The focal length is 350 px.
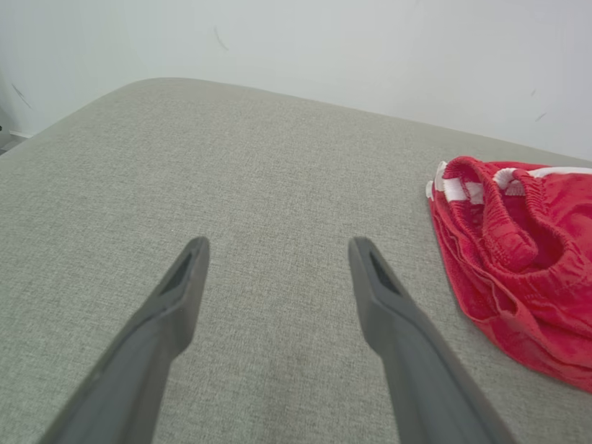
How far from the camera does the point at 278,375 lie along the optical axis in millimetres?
175

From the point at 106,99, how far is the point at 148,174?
7.69 inches

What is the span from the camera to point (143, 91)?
0.409 meters

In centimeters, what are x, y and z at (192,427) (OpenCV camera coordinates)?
(-4.7, 9.2, 15.7)

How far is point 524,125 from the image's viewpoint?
61.1 centimetres

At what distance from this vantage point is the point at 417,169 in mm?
318

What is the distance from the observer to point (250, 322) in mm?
190

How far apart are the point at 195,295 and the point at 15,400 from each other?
0.137m

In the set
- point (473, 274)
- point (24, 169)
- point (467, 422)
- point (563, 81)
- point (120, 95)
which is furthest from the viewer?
point (563, 81)

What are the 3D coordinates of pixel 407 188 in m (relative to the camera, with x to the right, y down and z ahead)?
(0.089, -0.027, 0.290)

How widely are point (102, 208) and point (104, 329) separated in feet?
0.303

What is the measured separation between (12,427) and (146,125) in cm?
25.9

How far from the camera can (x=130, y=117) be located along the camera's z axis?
13.47 inches

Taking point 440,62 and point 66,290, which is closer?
point 66,290

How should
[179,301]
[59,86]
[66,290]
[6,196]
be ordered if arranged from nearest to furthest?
[179,301]
[66,290]
[6,196]
[59,86]

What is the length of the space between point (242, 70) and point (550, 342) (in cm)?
57.7

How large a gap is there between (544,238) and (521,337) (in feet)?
0.189

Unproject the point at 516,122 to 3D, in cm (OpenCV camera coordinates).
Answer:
(37.1, -16.8, 60.9)

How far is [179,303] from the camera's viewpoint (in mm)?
81

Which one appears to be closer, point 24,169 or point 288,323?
point 288,323

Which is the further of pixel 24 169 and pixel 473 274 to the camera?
pixel 24 169

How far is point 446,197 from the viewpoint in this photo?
25.4 cm

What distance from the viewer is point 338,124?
381 millimetres
